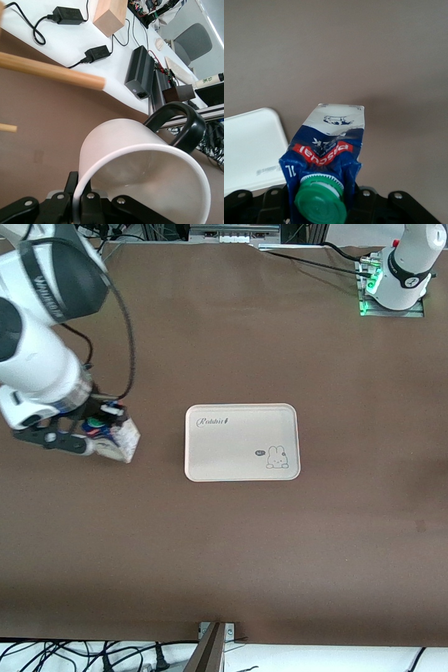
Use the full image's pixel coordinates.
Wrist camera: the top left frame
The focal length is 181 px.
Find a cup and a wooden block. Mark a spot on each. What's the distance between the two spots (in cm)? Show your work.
Cup: pixel (128, 158), depth ≈ 19.4 cm
Wooden block: pixel (108, 16), depth ≈ 69.9 cm
Gap across the image ≈ 42.7 cm
Depth gap = 69.9 - 19.4 = 50.5 cm
Total distance = √(gap across the image² + depth gap²) = √(42.7² + 50.5²) = 66.1 cm
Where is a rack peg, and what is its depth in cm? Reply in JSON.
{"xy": [44, 70], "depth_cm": 11.4}
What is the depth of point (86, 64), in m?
0.639
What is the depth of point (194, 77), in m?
1.567
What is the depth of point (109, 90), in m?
0.694
